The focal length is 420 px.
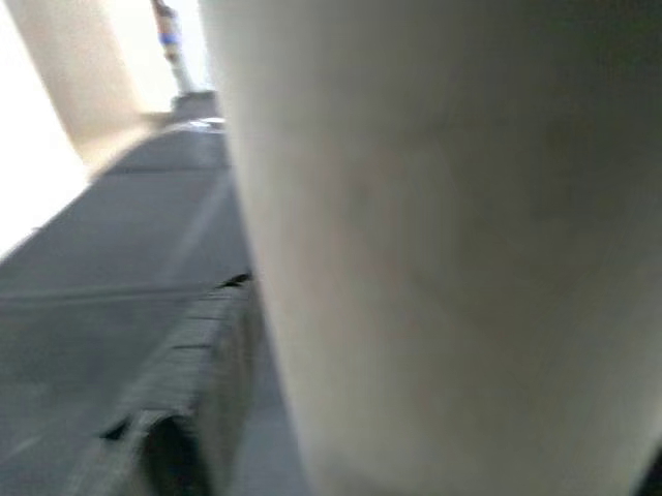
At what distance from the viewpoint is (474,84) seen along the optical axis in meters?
0.031

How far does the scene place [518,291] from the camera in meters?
0.039

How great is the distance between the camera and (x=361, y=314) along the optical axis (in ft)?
0.151

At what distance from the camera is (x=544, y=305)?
4.0 cm

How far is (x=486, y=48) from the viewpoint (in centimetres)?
3.0

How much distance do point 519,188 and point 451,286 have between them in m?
0.011

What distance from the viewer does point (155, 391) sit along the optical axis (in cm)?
6.1

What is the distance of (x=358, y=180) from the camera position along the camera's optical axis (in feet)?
0.125

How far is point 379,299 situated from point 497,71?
24 mm

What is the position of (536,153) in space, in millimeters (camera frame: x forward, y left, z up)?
(32, -16, 7)

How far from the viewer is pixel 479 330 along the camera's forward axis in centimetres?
4.2

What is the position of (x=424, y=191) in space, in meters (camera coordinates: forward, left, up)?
(0.037, -0.008, 0.004)

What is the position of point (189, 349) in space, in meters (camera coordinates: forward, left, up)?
(0.066, 0.022, -0.017)

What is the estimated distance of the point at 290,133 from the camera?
0.129ft

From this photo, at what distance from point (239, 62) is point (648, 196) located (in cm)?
3.7

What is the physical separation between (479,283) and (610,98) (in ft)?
0.060
